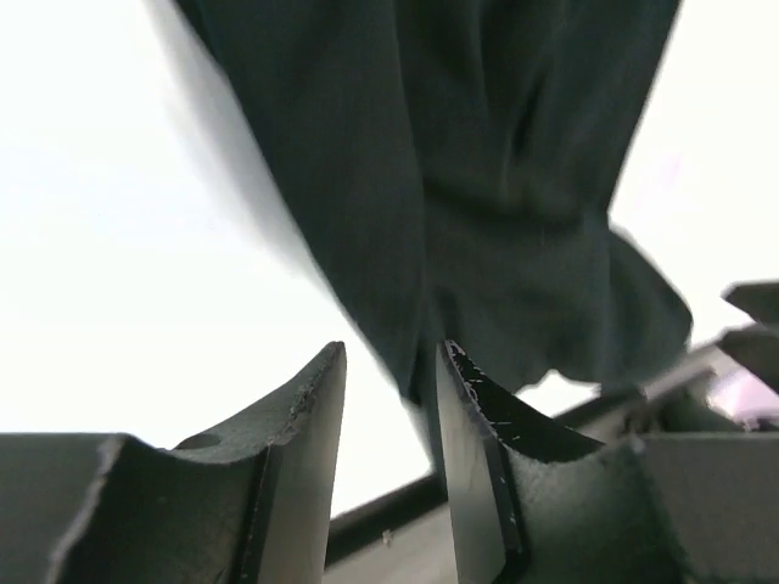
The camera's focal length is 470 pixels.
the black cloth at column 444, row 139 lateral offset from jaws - right 2.2 cm
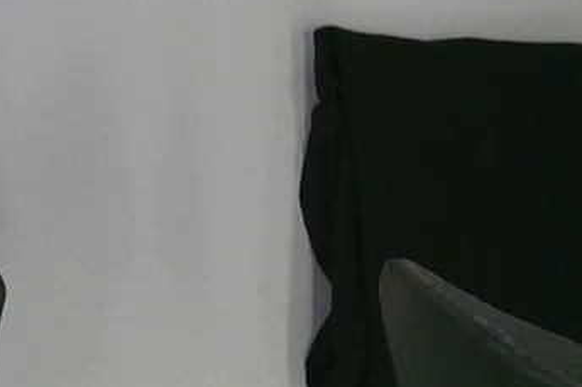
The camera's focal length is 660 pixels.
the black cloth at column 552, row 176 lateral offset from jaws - right 23.2 cm
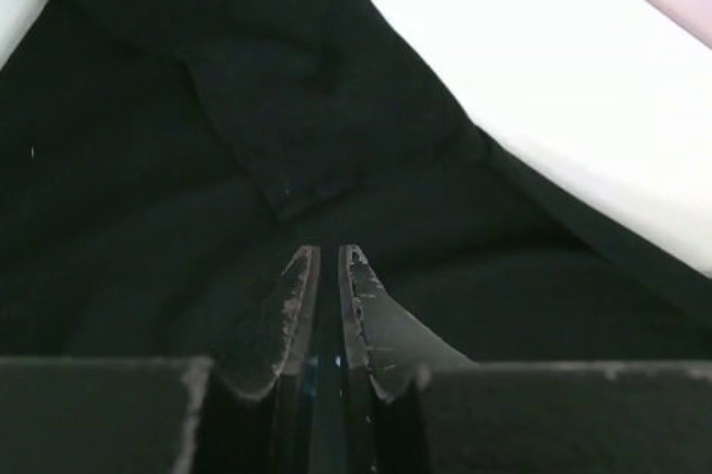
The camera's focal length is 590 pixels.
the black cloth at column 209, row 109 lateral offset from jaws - left 5.6 cm
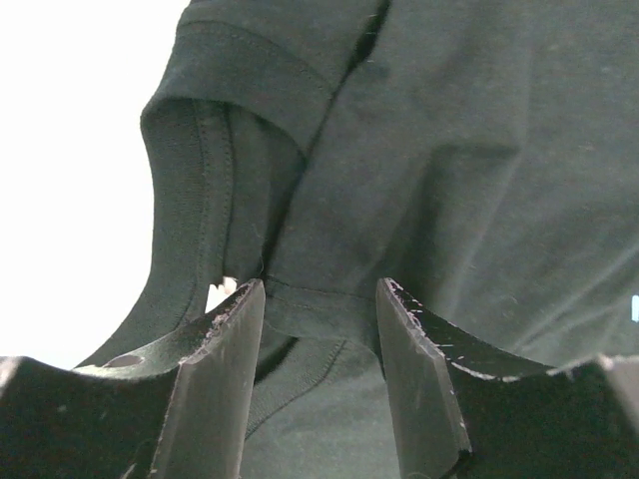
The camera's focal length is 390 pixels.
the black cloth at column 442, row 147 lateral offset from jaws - right 4.6 cm
